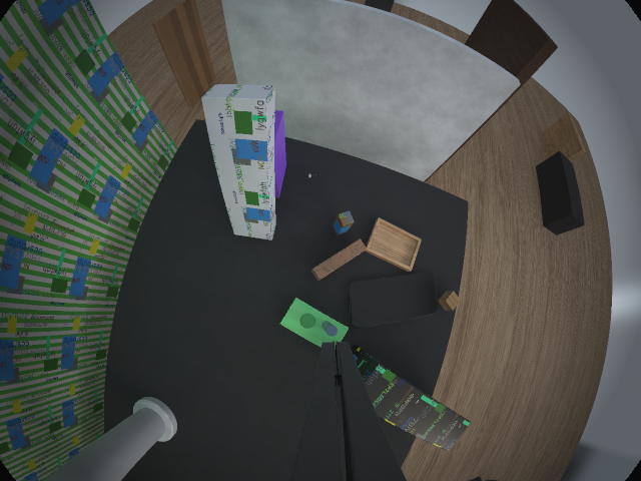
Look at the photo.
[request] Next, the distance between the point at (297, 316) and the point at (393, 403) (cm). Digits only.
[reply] 18
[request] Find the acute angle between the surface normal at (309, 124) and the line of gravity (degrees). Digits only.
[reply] 90
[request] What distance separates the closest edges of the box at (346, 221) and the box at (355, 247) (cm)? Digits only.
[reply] 2
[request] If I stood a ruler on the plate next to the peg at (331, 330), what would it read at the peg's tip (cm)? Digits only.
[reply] 6
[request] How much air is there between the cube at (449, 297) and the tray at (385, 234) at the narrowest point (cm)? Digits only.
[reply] 8
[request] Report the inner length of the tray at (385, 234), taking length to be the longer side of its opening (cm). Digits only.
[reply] 8
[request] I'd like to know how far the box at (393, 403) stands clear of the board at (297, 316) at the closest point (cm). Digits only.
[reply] 2
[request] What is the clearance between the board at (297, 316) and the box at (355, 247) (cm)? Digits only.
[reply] 4
